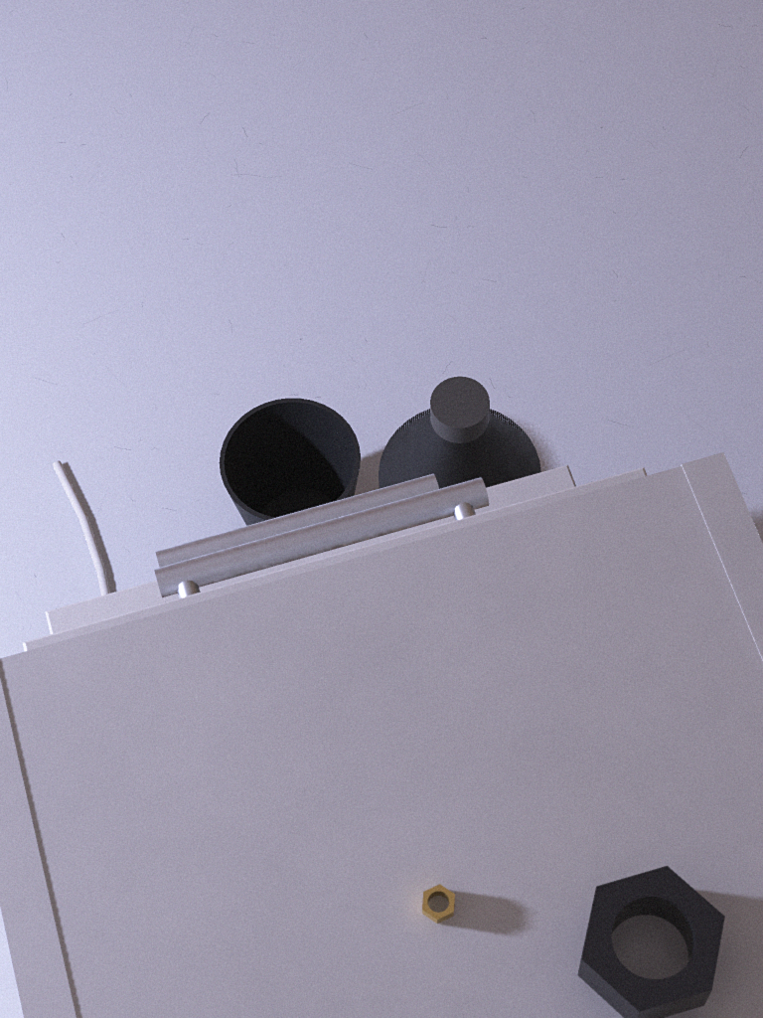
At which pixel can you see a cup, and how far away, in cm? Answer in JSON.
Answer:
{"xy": [288, 459], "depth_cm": 130.0}

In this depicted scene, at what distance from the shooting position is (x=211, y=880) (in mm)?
614

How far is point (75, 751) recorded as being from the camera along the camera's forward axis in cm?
63.5

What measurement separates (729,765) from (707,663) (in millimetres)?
35

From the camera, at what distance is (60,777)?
2.070ft

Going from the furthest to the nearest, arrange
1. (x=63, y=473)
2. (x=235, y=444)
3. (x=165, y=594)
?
(x=63, y=473) > (x=235, y=444) > (x=165, y=594)

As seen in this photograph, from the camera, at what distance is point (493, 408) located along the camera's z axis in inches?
53.36

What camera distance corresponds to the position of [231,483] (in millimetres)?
1247

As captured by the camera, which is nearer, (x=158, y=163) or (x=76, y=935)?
(x=76, y=935)

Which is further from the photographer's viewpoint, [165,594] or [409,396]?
[409,396]

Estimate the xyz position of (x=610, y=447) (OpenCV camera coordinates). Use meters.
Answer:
(0.154, -0.041, 1.339)

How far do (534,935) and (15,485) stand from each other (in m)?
0.808

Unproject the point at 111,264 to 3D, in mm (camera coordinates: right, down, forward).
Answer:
(-193, -174, 1419)

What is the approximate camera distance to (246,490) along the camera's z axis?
1.286 meters

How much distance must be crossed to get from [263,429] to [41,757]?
2.119 feet

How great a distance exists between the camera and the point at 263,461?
1.290 metres

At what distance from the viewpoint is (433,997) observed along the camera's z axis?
0.596m

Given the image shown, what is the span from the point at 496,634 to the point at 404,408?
28.30 inches
